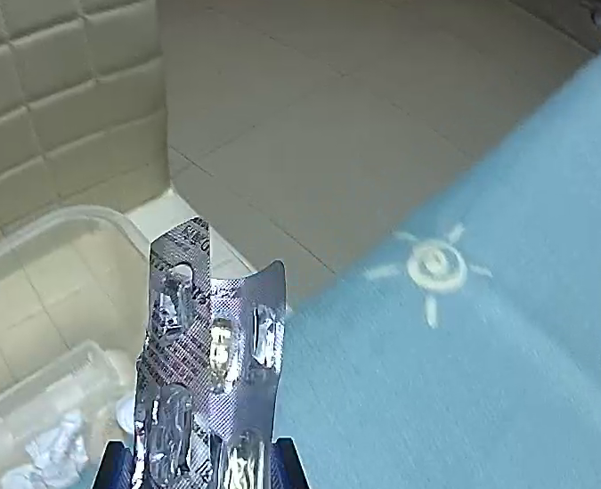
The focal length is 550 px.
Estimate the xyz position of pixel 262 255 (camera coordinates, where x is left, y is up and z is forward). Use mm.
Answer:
(80, -22, 1155)

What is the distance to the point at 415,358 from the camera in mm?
177

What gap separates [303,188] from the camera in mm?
1286

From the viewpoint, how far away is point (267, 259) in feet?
3.769

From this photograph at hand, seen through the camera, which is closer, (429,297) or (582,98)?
(429,297)

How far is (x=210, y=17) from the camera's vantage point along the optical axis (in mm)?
1758

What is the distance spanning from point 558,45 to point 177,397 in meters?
2.394

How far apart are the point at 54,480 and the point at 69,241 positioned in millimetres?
189

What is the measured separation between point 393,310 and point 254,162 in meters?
1.168

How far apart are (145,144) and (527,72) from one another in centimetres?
170.1

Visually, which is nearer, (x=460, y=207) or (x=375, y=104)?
(x=460, y=207)

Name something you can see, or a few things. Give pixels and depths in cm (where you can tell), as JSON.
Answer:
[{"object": "bin", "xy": [20, 292], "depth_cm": 38.6}, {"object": "clear bottle", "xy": [39, 408]}, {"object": "teal cloth", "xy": [555, 382], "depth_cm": 17.8}, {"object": "silver pill blister pack", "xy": [207, 382], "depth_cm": 13.0}]

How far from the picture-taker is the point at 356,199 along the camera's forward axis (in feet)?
4.216

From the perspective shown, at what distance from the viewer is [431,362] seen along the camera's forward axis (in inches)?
6.96

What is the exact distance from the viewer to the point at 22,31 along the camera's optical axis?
370 millimetres

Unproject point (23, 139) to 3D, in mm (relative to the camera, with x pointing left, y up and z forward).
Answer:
(238, 100, 435)

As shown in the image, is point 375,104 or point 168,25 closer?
point 375,104

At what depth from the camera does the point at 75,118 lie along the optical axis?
46.0 centimetres
